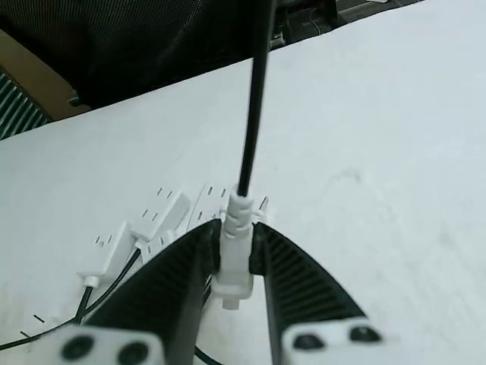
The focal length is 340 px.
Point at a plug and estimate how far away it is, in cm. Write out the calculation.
Position in the image: (165, 209)
Edges: (141, 239), (181, 191)
Size in the image = √((181 - 141)² + (239 - 191)²) = 62 px
Physical size ≈ 4.9 cm
Distance from the camera = focal length · physical size / size in the image = 340 · 4.9 / 62 = 26.9 cm
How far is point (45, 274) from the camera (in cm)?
29.9
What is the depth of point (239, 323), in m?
0.218
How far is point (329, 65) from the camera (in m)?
0.363
